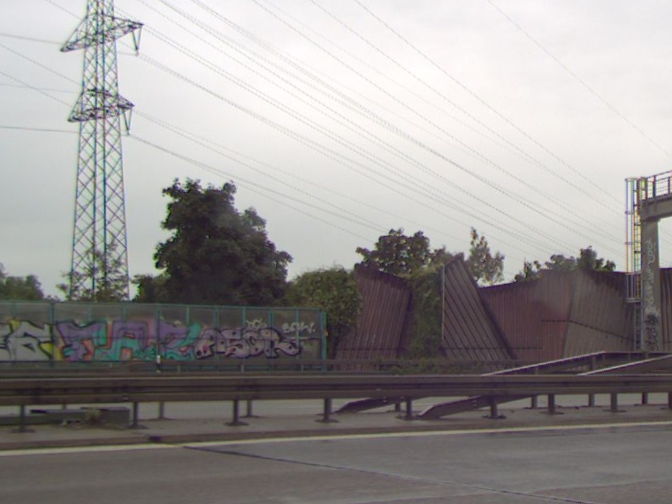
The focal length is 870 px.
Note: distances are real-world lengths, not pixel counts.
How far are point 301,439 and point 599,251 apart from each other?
42.1 m

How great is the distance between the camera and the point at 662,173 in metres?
39.2

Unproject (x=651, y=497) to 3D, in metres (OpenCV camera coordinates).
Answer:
(2.66, 1.99, 6.96)

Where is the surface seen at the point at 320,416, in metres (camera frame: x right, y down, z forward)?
(-0.20, 2.26, 12.47)

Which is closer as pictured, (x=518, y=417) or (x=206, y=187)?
(x=518, y=417)

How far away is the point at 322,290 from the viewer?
35300 mm

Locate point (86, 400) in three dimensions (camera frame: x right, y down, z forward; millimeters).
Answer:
(-3286, 1932, 12130)

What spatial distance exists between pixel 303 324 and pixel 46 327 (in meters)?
8.92

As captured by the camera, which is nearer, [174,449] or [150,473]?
[150,473]

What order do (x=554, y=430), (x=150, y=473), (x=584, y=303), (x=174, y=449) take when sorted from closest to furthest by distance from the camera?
(x=150, y=473) < (x=174, y=449) < (x=554, y=430) < (x=584, y=303)

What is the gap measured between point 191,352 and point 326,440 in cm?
2095

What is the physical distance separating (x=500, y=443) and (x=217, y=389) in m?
4.00

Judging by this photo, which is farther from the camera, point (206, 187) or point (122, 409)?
point (206, 187)

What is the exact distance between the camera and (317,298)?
114 ft

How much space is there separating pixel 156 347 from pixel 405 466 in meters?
24.3

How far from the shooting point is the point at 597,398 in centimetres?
1637

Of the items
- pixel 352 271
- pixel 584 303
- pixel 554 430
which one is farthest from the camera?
pixel 584 303

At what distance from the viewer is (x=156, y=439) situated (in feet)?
35.0

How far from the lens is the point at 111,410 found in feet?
40.2

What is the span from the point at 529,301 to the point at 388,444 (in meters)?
30.1

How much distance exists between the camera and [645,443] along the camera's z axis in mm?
10190

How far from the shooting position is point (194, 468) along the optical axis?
8.62m

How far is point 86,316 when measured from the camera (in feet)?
102
